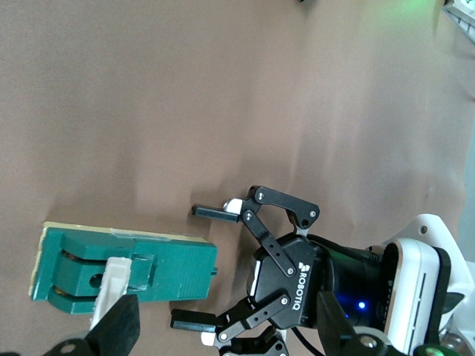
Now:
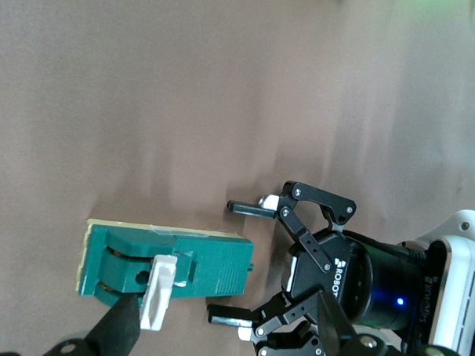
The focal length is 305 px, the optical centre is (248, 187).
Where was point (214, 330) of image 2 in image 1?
[176, 335]
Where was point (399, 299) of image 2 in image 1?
[360, 303]
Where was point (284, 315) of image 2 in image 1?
[248, 320]
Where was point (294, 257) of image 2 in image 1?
[257, 261]
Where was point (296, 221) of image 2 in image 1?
[259, 225]
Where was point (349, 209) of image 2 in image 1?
[312, 213]
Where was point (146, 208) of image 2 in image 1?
[107, 212]
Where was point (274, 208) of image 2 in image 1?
[237, 212]
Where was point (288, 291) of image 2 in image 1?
[251, 295]
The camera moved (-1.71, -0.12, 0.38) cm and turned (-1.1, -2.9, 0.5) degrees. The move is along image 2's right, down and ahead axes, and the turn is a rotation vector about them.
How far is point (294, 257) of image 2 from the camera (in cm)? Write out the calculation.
Same point in image 1: (257, 261)
Lens distortion: small
Without the rotation = (257, 261) rotated by (1.1, 2.9, -0.5) degrees = (273, 255)
Shift in x = 273 - 294 = -21 px
Pixels from centre = 273 - 248 = 25 px
Depth = (focal length * move right - pixels from centre * move ahead) / shift = (305 * (-1.71) - 25 * 0.38) / (-21) = (-521.55 - 9.5) / (-21) = -531.05 / (-21) = 25.3 cm
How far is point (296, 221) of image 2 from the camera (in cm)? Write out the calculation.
Same point in image 1: (259, 225)
Lens distortion: small
Without the rotation = (259, 225) rotated by (1.1, 2.9, -0.5) degrees = (275, 219)
Shift in x = 275 - 296 = -21 px
Pixels from centre = 275 - 248 = 27 px
Depth = (focal length * move right - pixels from centre * move ahead) / shift = (305 * (-1.71) - 27 * 0.38) / (-21) = (-521.55 - 10.26) / (-21) = -531.81 / (-21) = 25.3 cm
